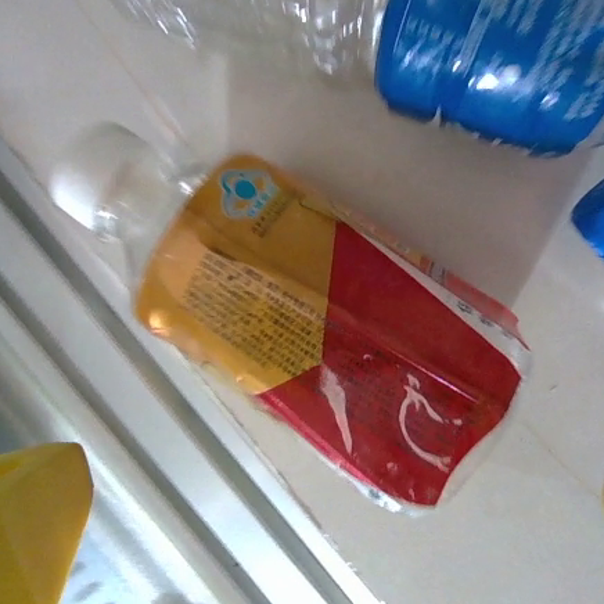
What distance lies between the red-yellow label near (317, 333) and the tips of the gripper?
[A] 7 centimetres [B] 4 centimetres [C] 13 centimetres
Answer: [B]
